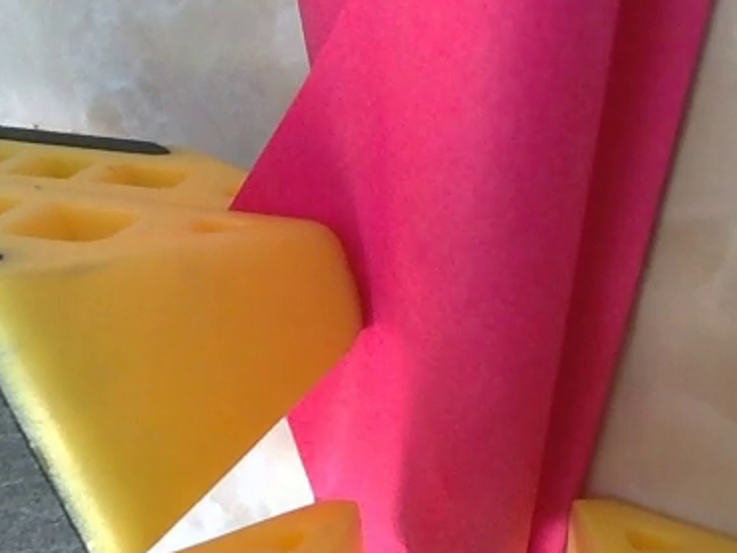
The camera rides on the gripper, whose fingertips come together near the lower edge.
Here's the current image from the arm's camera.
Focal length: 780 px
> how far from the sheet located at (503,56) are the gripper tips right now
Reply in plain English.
The sheet located at (503,56) sits 57 millimetres from the gripper's fingertips.
